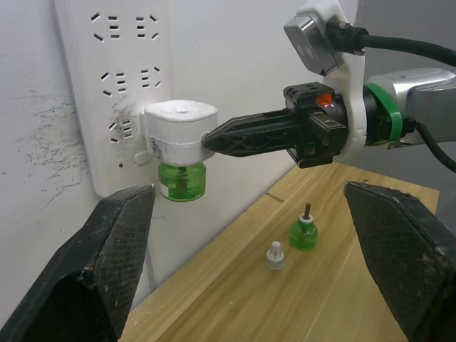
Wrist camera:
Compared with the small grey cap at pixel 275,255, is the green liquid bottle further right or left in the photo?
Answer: left
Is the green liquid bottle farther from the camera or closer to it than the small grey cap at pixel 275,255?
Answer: closer
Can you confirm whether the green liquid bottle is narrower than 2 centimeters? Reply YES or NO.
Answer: NO
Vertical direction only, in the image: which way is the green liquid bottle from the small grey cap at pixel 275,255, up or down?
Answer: up
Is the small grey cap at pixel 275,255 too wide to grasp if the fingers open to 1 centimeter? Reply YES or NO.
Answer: YES
